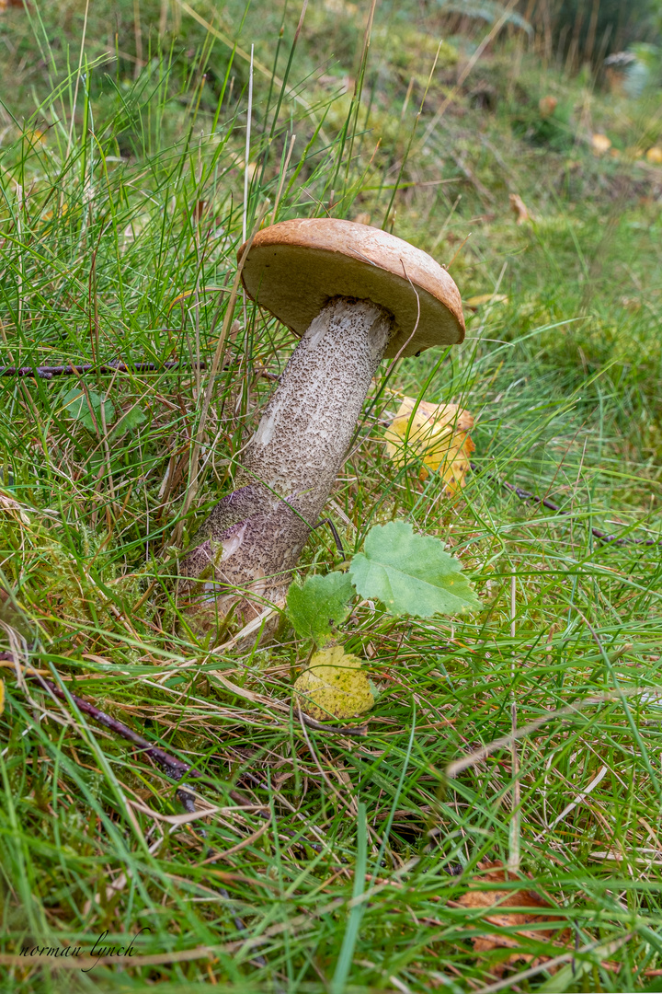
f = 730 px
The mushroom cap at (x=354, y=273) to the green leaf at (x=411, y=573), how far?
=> 0.117 m
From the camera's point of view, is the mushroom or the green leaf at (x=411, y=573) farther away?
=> the mushroom
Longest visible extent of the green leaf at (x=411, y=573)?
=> 0.046 m
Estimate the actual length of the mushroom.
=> 0.179 m
